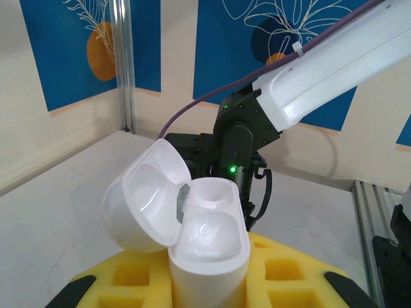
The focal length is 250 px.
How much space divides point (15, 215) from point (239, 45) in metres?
0.62

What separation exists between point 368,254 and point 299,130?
33.6cm

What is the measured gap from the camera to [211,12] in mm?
636

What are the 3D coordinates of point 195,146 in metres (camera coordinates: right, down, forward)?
(-0.013, -0.008, 0.318)

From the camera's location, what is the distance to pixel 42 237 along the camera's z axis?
1.453ft

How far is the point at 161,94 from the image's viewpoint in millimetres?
802

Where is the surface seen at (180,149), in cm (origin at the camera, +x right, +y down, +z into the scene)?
(-3.2, -0.3, 31.5)

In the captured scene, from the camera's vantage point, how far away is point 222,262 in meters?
0.06

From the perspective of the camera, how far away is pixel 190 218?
7.5 cm

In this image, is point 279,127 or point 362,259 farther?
point 362,259

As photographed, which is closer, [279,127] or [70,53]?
[279,127]

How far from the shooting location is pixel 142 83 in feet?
2.66

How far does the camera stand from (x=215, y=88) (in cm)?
72.2

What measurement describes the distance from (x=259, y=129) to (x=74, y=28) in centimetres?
58.0

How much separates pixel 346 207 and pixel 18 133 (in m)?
0.75

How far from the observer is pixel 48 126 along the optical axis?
2.020ft

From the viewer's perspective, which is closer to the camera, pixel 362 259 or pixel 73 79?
pixel 362 259
